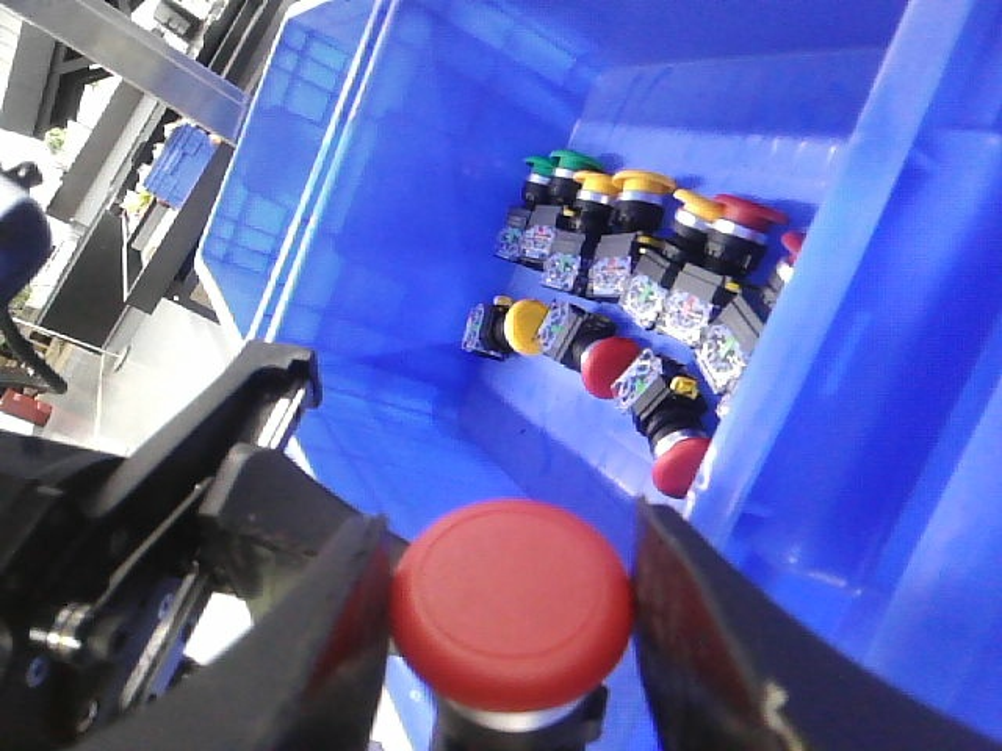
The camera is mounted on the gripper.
Suppose the robot wants the blue bin at x=847, y=488 to leave its view as fast as possible. Should it rotate the camera left or right? left
If a torch held at the camera lights two identical objects, which ends up lit more weakly, the red button at x=512, y=598 or the yellow button at x=523, y=319? the yellow button
If you moved straight from the lens to each object at the same pace, which trip, to the yellow button at x=523, y=319 or the red button at x=512, y=598, would be quicker? the red button
